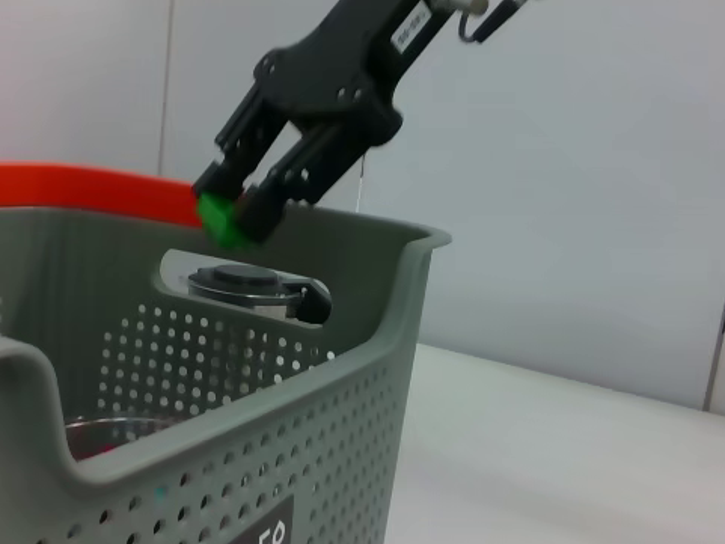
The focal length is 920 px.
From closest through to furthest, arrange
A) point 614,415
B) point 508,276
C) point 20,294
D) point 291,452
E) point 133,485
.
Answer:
point 133,485 → point 291,452 → point 20,294 → point 614,415 → point 508,276

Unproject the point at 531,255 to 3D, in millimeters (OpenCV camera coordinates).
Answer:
(170, -17, 938)

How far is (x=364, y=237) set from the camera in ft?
1.492

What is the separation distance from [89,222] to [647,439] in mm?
494

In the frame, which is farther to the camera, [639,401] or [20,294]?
[639,401]

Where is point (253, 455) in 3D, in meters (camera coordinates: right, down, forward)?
(-0.033, 0.056, 0.279)

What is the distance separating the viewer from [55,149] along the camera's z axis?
1.860ft

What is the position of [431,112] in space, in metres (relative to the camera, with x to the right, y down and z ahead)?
(0.072, -0.168, 0.968)

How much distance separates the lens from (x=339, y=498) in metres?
0.353

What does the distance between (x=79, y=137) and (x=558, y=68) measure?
503mm

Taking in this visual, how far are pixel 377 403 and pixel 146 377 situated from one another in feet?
0.622

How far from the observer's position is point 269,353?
488mm

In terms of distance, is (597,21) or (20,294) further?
(597,21)

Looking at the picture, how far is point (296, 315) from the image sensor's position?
63.0cm

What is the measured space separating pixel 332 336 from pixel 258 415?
0.209 meters

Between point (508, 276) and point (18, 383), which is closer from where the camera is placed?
point (18, 383)

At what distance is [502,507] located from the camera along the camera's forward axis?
1.954 ft

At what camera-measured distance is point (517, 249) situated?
3.093ft

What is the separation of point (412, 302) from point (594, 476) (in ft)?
1.156

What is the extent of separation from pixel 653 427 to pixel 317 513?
544 mm

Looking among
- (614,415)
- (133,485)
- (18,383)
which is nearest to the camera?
(18,383)

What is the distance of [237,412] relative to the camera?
0.850ft

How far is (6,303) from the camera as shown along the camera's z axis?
49.7cm
